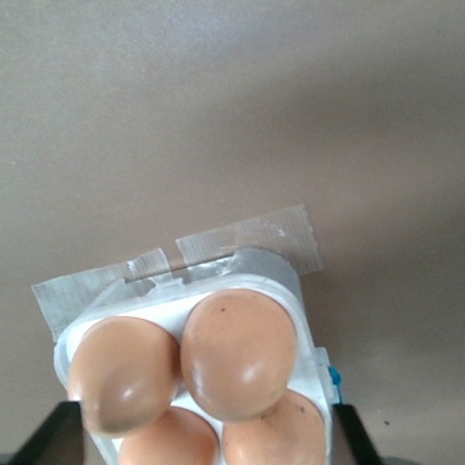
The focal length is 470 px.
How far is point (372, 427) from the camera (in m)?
0.226
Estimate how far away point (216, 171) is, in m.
0.188
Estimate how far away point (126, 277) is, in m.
0.207
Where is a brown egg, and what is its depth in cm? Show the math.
Pixel: (123, 374)
Edge pixels: (118, 434), (129, 318)
Apparent size = √((129 - 118)² + (434 - 318)²) = 117 px
Real size ≈ 4.0 cm
Distance from the camera = focal length × real size / apparent size = 470 × 4.0 / 117 = 16.1 cm
